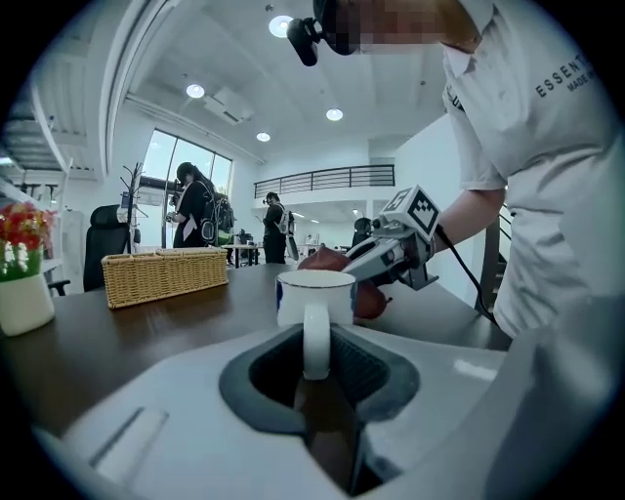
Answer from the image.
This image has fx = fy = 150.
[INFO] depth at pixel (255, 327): 0.6 feet
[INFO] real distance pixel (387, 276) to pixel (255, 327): 0.7 feet
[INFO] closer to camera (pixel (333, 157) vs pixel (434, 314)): Pixel (434, 314)
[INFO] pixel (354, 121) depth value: 13.0 feet
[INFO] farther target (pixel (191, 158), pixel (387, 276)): Pixel (191, 158)
